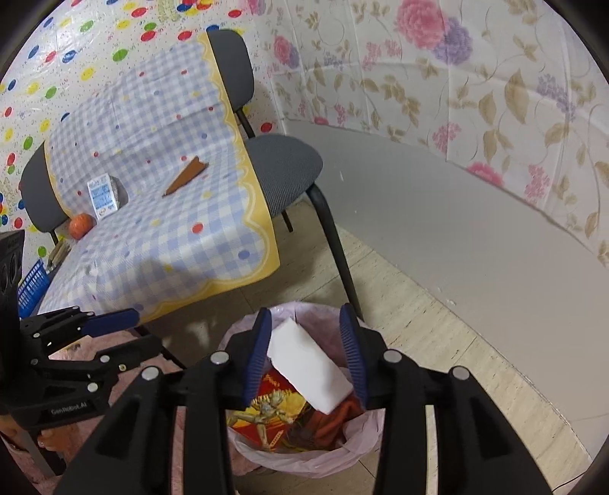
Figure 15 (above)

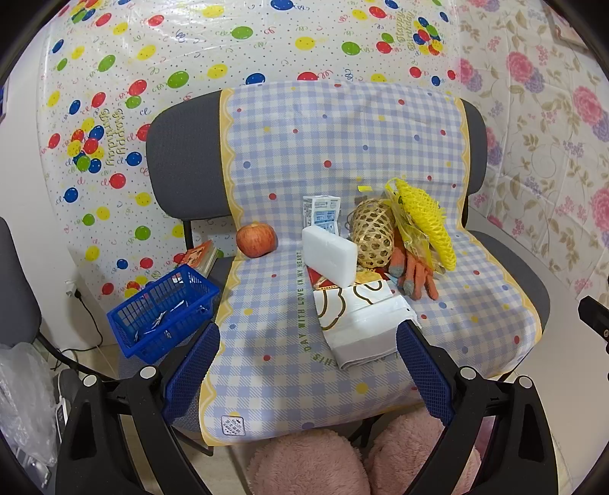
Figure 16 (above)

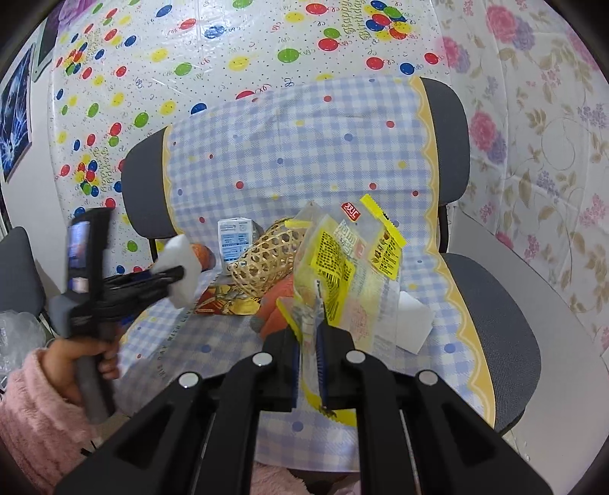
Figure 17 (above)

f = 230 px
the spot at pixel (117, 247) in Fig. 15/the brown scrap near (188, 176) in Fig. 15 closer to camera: The spot at pixel (117, 247) in Fig. 15.
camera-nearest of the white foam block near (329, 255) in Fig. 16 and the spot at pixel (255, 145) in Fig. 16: The white foam block near (329, 255) in Fig. 16.
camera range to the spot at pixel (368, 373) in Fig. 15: 69 mm.
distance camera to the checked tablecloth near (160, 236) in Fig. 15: 267 mm.
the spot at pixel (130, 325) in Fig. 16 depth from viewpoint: 291 mm.
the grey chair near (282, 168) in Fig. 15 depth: 306 mm.
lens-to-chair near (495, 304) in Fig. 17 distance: 252 mm.
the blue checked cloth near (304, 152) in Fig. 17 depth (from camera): 399 mm.
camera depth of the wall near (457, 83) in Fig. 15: 242 mm.
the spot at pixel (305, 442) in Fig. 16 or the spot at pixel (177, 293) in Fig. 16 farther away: The spot at pixel (177, 293) in Fig. 16.
